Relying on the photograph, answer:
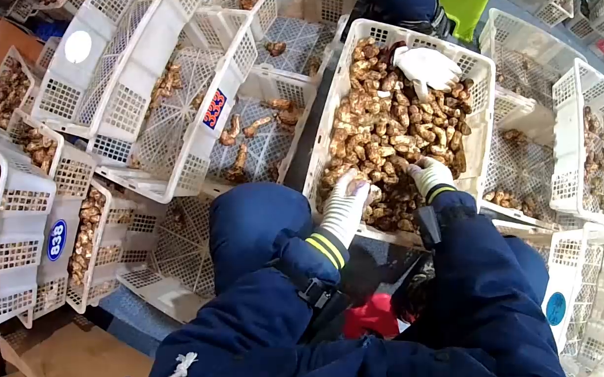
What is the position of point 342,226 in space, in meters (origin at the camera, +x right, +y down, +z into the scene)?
(0.059, 0.056, 0.438)

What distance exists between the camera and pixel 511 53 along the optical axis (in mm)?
886

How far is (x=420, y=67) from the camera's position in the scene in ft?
2.010

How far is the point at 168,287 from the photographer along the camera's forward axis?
86.0cm

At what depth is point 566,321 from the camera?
0.468 metres

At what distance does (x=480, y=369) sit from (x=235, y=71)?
0.750m

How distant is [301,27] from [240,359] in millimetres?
1050

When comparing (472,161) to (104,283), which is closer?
(472,161)

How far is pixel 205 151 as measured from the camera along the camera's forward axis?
710 millimetres

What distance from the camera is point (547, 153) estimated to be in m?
0.828

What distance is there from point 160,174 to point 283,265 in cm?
55.9

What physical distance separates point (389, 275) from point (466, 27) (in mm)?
932

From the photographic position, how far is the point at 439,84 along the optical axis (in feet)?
2.064

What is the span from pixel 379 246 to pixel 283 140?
0.439m

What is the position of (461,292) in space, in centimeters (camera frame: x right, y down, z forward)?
(20.0, 13.0, 32.5)

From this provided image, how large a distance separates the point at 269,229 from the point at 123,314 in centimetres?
90.0

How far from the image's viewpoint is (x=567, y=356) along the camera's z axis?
583mm

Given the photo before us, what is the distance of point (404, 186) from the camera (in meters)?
0.649

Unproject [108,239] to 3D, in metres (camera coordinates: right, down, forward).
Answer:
(-0.538, 0.124, 0.699)
